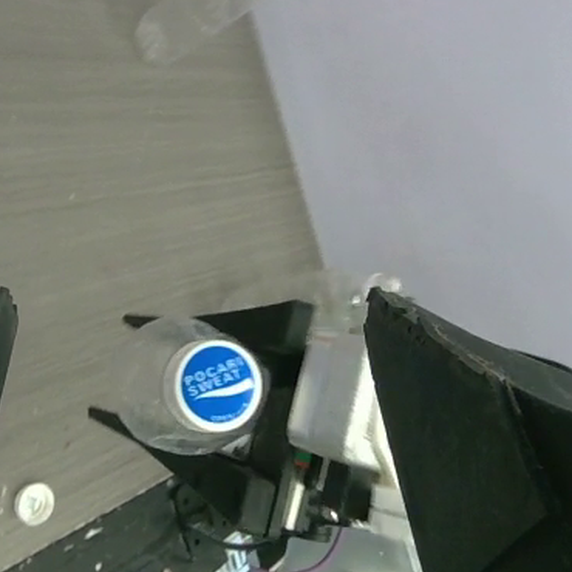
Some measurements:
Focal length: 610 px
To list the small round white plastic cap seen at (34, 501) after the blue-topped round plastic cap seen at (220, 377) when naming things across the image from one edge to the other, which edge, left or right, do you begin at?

Right

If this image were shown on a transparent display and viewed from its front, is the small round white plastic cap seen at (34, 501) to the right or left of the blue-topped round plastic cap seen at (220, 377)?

Left

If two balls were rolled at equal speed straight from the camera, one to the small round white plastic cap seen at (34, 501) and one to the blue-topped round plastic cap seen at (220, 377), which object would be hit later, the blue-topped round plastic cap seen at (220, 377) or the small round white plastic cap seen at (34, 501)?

The small round white plastic cap

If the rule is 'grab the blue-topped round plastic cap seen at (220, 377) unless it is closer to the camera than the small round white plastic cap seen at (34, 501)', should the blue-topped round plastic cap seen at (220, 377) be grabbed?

No

